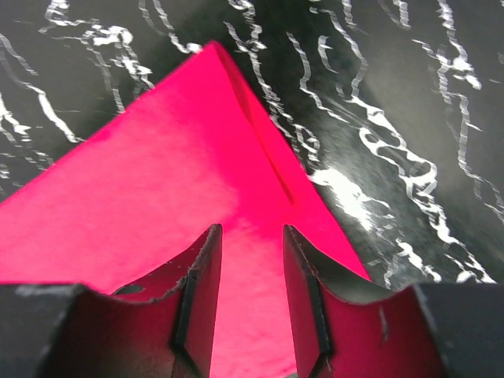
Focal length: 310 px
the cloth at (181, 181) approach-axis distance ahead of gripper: 4.2 in
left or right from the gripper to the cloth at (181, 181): left
